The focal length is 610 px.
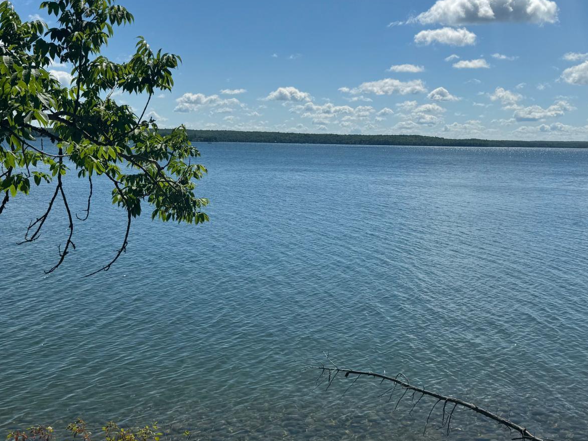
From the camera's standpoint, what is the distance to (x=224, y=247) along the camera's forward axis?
42.1 meters

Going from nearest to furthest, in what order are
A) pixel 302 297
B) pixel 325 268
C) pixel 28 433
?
pixel 28 433
pixel 302 297
pixel 325 268

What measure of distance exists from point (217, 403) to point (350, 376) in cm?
478

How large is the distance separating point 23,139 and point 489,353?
20.4 meters

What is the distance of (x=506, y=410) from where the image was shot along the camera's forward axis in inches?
724

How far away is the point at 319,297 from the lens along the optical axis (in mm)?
30076

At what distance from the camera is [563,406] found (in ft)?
61.7

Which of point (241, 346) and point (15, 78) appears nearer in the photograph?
point (15, 78)

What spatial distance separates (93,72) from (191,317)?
18.0 meters

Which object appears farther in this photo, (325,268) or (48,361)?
(325,268)

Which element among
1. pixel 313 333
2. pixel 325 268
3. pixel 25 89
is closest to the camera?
pixel 25 89

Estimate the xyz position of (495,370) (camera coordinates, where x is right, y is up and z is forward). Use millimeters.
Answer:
(7098, -5271, 21339)

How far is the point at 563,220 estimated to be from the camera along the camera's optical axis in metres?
61.2

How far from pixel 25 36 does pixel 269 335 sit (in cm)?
1690

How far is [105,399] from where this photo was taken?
1856cm

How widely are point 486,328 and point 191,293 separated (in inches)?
555

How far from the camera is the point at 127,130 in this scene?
33.9 ft

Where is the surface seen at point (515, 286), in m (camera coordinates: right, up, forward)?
(12.08, -3.59, 32.95)

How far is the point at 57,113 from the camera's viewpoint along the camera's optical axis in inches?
329

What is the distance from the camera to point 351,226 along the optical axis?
5459 cm

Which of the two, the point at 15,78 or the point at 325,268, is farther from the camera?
the point at 325,268

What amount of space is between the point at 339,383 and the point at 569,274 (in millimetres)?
21493

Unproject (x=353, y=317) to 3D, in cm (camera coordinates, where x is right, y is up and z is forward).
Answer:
(265, -429, 2708)
